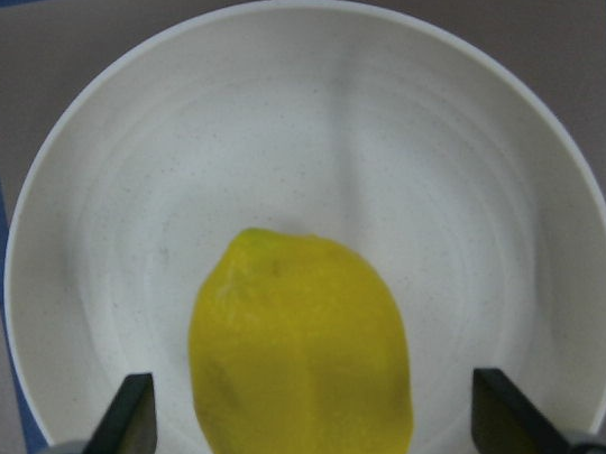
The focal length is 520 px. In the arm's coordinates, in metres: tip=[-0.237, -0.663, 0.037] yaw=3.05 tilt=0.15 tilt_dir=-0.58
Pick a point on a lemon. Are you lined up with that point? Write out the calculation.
Lemon: at (300, 357)
Where the gripper would land: (310, 382)
Gap right in the picture ≈ -0.002 m
Gap up in the picture ≈ 0.017 m
Picture right, in the arm's axes = (cos(yaw), sin(yaw)) = (cos(3.05), sin(3.05)) = (-0.996, 0.091)
Picture up, in the arm's axes = (-sin(yaw), cos(yaw)) = (-0.091, -0.996)
Move = gap right × picture right + gap up × picture up = -0.002 × (-0.996, 0.091) + 0.017 × (-0.091, -0.996) = (0.000, -0.017) m
New position = tip + move = (-0.237, -0.663) + (0.000, -0.017) = (-0.237, -0.680) m
Distance to move = √(0.000² + (-0.017)²) = 0.017 m
Lined up (within 0.02 m)? 0.017 < 0.02, so yes
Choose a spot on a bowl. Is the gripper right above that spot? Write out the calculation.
Bowl: at (342, 121)
Where the gripper would land: (310, 382)
Gap right in the picture ≈ 0.011 m
Gap up in the picture ≈ 0.082 m
Picture right, in the arm's axes = (cos(yaw), sin(yaw)) = (cos(3.05), sin(3.05)) = (-0.996, 0.091)
Picture up, in the arm's axes = (-sin(yaw), cos(yaw)) = (-0.091, -0.996)
Move = gap right × picture right + gap up × picture up = 0.011 × (-0.996, 0.091) + 0.082 × (-0.091, -0.996) = (-0.018, -0.081) m
New position = tip + move = (-0.237, -0.663) + (-0.018, -0.081) = (-0.255, -0.744) m
Distance to move = √((-0.018)² + (-0.081)²) = 0.083 m
Lined up (within 0.02 m)? 0.083 ≥ 0.02, so no
